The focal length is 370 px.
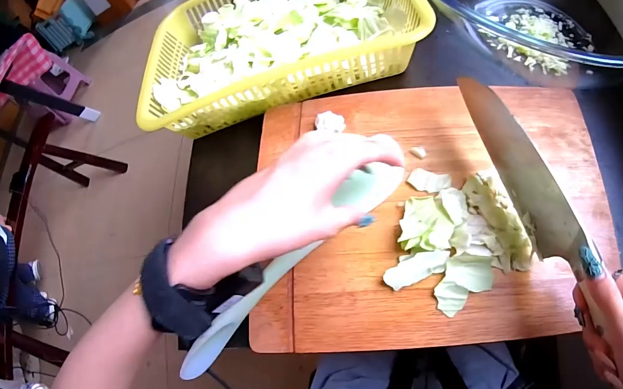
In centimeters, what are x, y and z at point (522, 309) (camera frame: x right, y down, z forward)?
(17.0, 9.0, 25.5)

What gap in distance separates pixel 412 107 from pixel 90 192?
1752 millimetres

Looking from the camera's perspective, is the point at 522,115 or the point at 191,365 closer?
the point at 191,365

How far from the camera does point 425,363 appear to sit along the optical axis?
515 millimetres

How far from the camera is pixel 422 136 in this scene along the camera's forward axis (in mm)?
348

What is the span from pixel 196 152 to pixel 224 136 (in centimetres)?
4.0

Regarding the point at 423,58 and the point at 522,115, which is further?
the point at 423,58

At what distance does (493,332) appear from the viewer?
0.833 feet

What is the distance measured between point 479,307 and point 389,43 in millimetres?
263

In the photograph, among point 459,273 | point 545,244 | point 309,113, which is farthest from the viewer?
point 309,113

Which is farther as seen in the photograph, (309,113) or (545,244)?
(309,113)

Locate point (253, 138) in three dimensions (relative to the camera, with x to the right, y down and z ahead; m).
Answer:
(-0.074, -0.071, 0.454)

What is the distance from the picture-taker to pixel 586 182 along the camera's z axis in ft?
0.93

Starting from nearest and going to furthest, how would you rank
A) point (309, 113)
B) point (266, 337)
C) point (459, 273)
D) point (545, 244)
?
1. point (545, 244)
2. point (459, 273)
3. point (266, 337)
4. point (309, 113)

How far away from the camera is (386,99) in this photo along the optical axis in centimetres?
38.1

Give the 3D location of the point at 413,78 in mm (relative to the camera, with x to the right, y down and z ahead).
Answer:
(116, -145, 426)

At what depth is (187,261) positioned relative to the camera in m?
0.19

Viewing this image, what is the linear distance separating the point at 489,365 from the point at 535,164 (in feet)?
1.28

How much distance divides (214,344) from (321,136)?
8.09 inches

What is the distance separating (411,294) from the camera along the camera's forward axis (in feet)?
0.95

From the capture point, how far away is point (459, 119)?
1.153ft

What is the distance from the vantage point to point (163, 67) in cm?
45.5

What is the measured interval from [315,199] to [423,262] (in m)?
0.12
